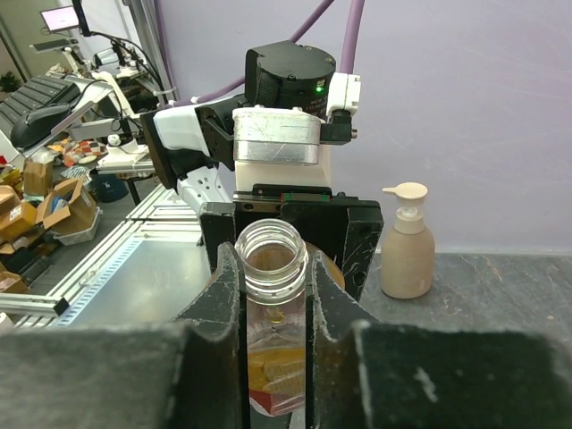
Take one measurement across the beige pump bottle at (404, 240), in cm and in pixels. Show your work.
Real span ≈ 7.5 cm
Edges: (386, 240), (433, 241)
Span in pixels = √((433 - 386)² + (241 - 240)²) = 47 px
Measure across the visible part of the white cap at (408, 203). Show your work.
Real span ≈ 7.9 cm
Edges: (403, 183), (416, 232)
Span in pixels = √((416 - 403)² + (232 - 183)²) = 51 px
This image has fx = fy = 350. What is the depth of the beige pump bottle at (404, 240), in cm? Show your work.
Distance from the camera = focal length · real span / span in pixels = 350 · 7.5 / 47 = 55.9 cm
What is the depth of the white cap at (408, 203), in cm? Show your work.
Distance from the camera = focal length · real span / span in pixels = 350 · 7.9 / 51 = 54.2 cm
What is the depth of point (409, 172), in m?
0.697
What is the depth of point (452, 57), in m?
0.573
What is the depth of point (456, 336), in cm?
3.4
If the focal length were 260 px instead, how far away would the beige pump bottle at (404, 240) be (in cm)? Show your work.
Distance from the camera = focal length · real span / span in pixels = 260 · 7.5 / 47 = 41.5 cm
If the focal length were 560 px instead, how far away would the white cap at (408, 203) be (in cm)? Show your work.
Distance from the camera = focal length · real span / span in pixels = 560 · 7.9 / 51 = 86.7 cm
